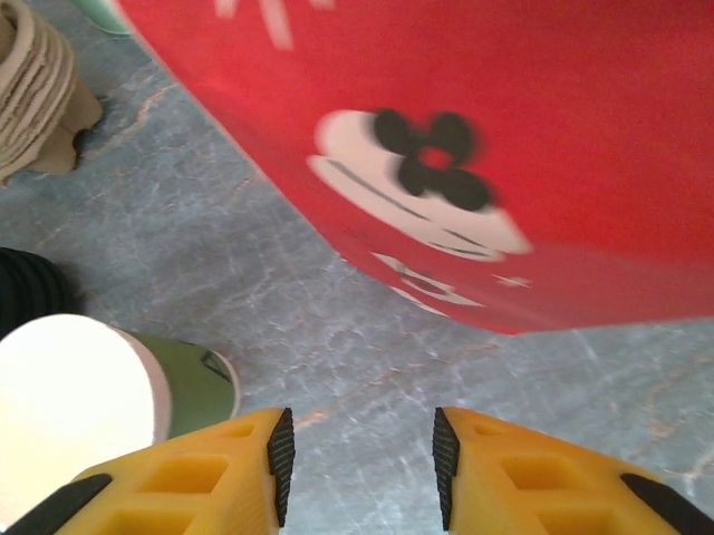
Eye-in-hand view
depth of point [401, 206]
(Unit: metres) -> 0.084 metres
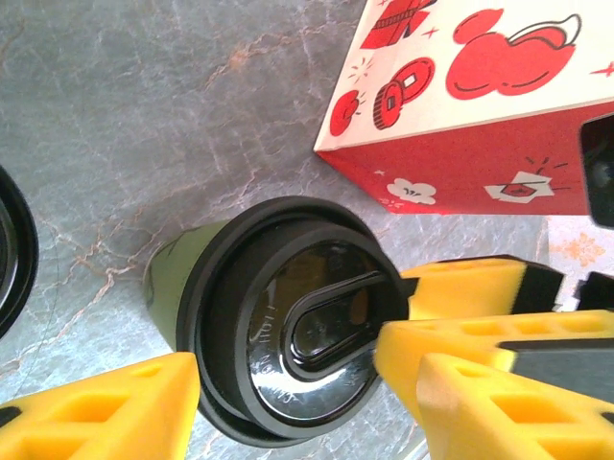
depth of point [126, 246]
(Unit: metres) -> 0.201 metres
